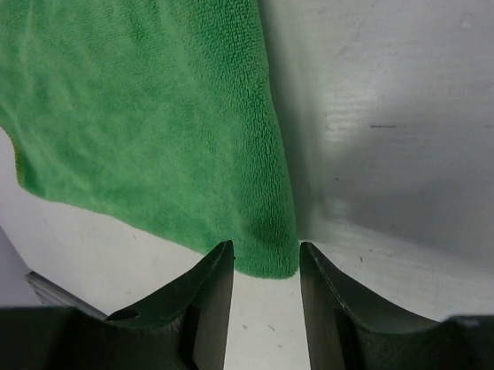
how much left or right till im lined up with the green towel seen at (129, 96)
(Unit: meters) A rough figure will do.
0.07 m left
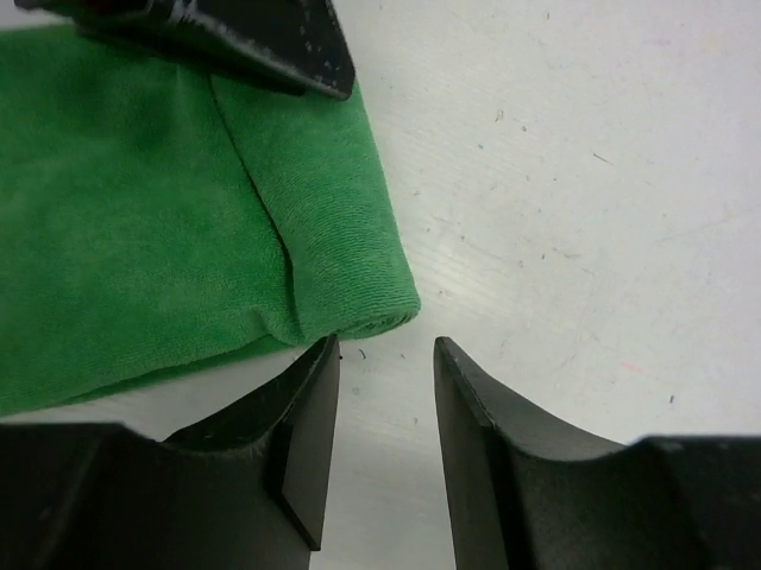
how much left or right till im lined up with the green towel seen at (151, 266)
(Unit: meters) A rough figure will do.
0.09 m left
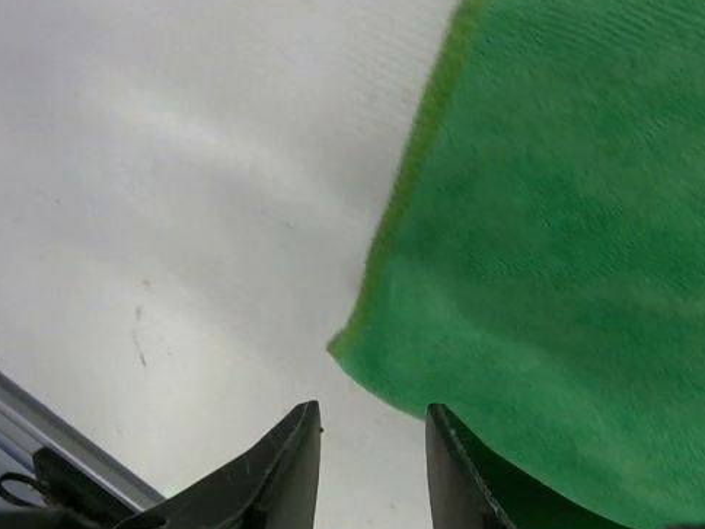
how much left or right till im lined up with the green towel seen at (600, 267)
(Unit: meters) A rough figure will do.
0.06 m right
